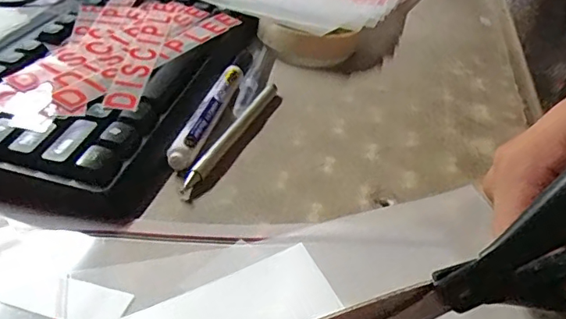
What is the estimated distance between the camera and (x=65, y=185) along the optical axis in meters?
0.25

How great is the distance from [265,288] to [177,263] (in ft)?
0.17

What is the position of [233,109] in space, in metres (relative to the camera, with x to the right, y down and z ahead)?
(-0.033, -0.033, 0.339)

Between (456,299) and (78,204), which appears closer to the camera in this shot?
(456,299)

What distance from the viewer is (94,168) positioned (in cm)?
25.6

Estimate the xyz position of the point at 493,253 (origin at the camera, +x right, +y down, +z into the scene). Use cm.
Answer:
(7.3, 3.3, 18.3)

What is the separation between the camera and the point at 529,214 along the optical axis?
18.2cm

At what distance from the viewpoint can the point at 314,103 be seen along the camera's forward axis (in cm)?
36.9

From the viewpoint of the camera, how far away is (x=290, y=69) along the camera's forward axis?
40.7 centimetres

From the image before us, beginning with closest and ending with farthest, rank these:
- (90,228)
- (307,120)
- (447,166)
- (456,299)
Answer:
(456,299) < (90,228) < (447,166) < (307,120)

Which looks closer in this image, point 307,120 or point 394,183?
point 394,183

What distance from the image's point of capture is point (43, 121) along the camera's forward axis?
0.896 feet

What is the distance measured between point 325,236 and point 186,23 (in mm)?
227

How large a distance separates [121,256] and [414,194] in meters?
0.16

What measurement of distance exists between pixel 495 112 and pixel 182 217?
0.23m

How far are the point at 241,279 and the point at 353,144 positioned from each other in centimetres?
15.1

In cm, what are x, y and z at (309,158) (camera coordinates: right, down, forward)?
(1.6, 0.0, 31.2)

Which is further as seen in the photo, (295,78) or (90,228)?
(295,78)

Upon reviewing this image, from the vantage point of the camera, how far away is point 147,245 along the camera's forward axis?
240mm

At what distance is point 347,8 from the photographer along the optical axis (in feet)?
1.54

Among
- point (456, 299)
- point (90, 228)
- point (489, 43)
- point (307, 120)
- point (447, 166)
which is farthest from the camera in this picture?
point (489, 43)

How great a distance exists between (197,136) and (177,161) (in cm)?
2.3

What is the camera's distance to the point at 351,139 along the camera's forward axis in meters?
0.33
